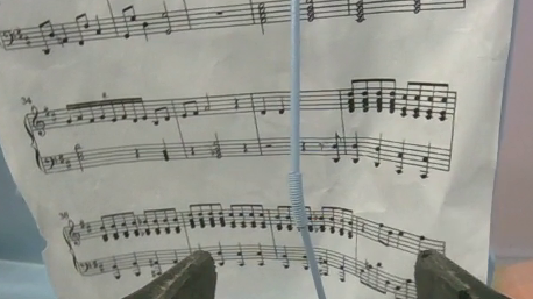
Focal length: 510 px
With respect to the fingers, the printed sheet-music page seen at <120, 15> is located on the left.
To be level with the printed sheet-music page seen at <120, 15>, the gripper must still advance 9.4 cm.
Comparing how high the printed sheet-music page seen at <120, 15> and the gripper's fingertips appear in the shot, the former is higher.
